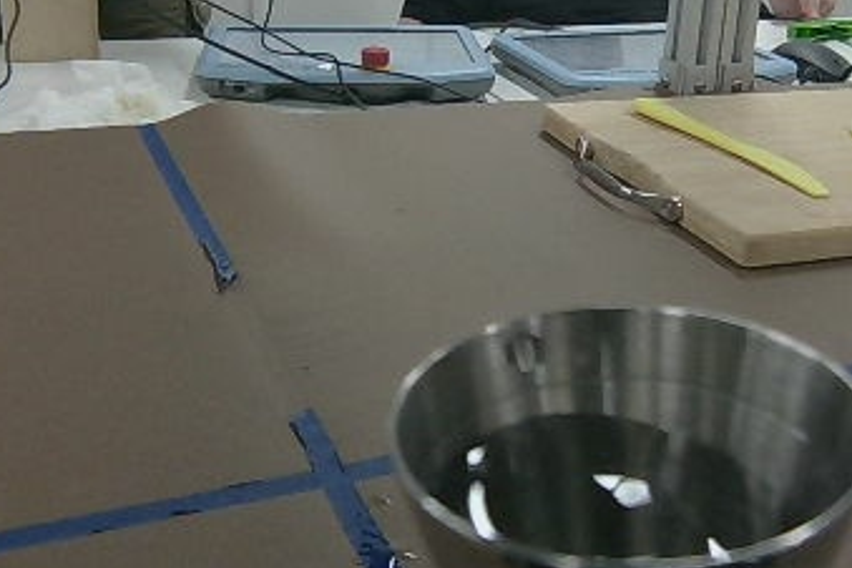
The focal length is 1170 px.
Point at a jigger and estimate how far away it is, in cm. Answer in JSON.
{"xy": [634, 483], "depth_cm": 23.0}
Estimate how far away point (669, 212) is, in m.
0.60
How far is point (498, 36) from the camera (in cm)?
136.1
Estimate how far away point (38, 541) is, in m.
0.33
